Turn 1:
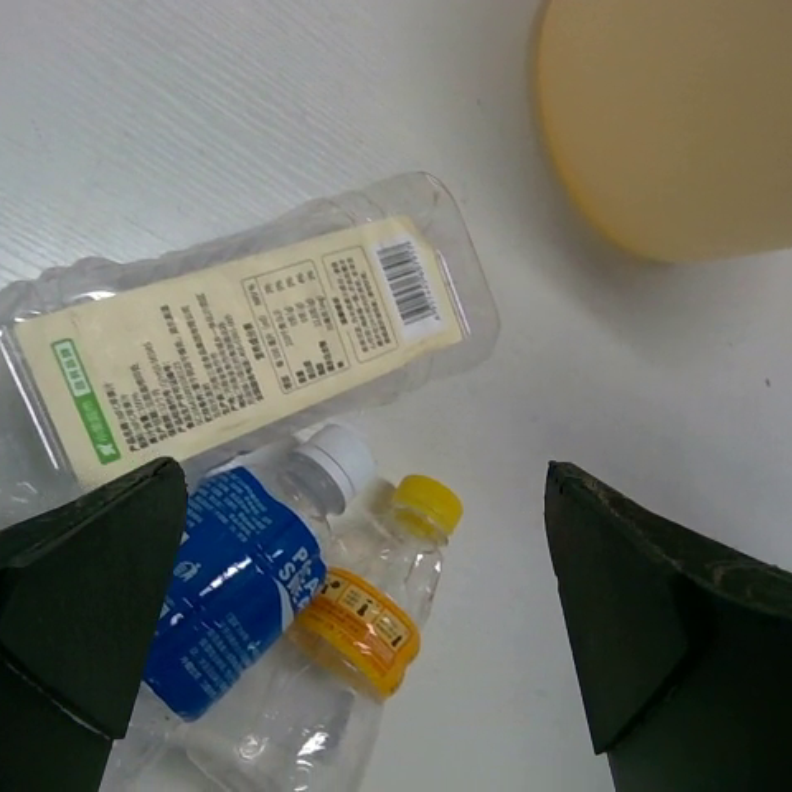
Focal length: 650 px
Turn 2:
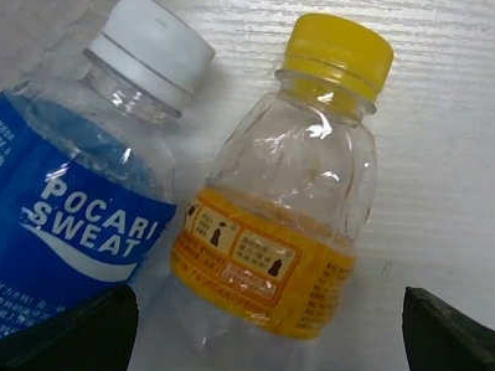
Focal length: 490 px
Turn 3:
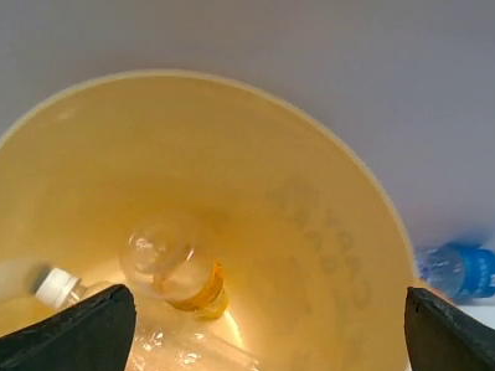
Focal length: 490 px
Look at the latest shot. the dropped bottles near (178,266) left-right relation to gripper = left
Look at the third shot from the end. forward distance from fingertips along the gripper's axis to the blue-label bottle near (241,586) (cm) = 0.6
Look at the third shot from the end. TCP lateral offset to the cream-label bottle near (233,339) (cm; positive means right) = -4.1
